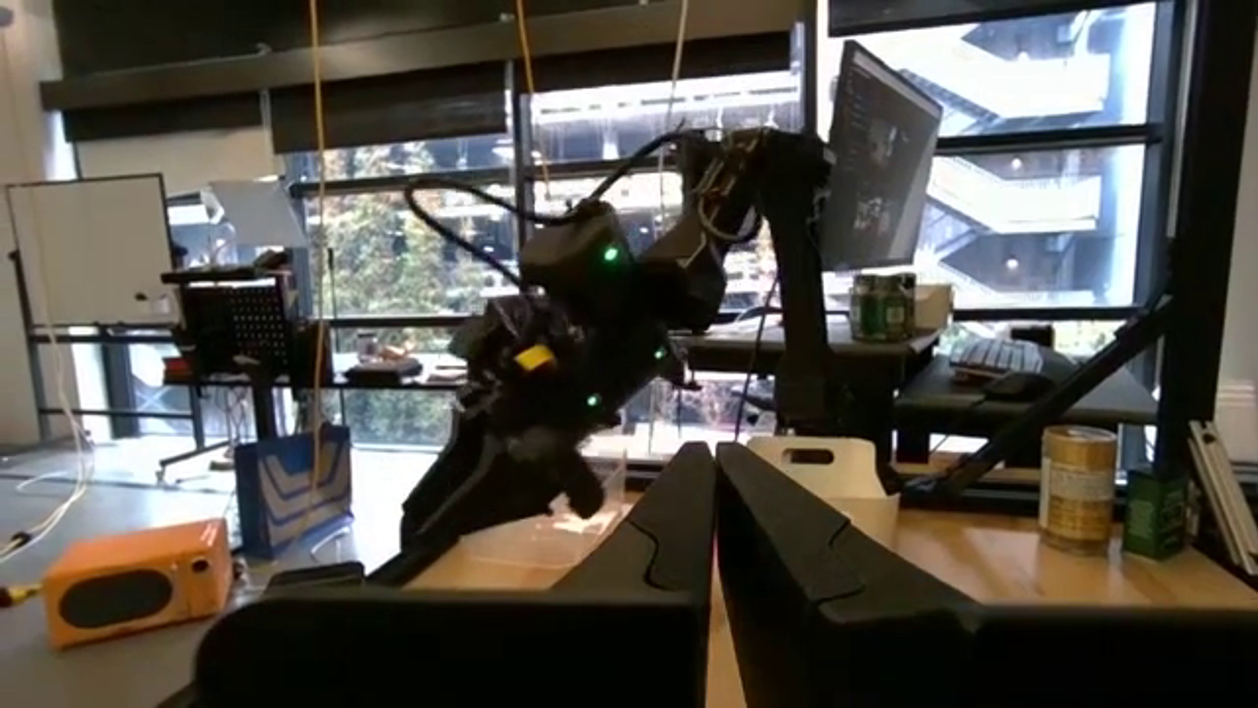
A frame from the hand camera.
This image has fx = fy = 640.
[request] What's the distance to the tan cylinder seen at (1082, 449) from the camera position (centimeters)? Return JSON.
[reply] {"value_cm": 58.6}
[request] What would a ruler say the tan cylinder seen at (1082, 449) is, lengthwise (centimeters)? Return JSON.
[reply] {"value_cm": 11.6}
